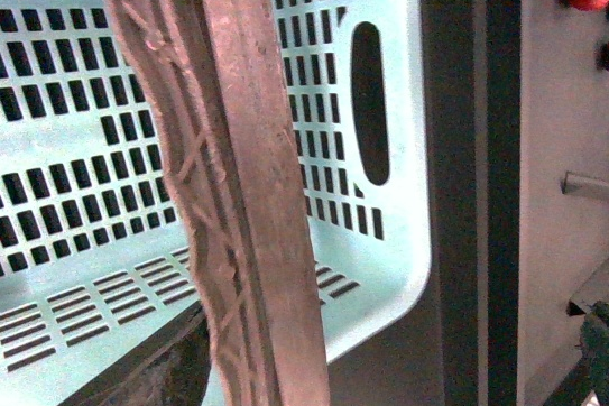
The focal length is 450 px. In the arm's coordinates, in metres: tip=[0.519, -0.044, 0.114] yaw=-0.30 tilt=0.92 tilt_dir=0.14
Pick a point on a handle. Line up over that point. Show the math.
Handle: at (241, 225)
Spot straight below the gripper: (8, 190)
Offset right in the picture ≈ -0.026 m, after correcting for the viewing angle (in raw pixels, the point is right of the landing spot)
Offset up in the picture ≈ 0.021 m, after correcting for the viewing angle (in raw pixels, the point is below the landing spot)
Picture right, in the arm's axes = (cos(yaw), sin(yaw)) = (cos(-0.30), sin(-0.30)) = (0.955, -0.296)
Picture up, in the arm's axes = (-sin(yaw), cos(yaw)) = (0.296, 0.955)
Move = offset right × picture right + offset up × picture up = -0.026 × (0.955, -0.296) + 0.021 × (0.296, 0.955) = (-0.019, 0.028) m
Goal = tip + move = (0.519, -0.044) + (-0.019, 0.028) = (0.500, -0.016) m
Length of the move = √((-0.019)² + 0.028²) = 0.034 m
Lined up before the move (within 0.02 m)? 0.034 ≥ 0.02, so no
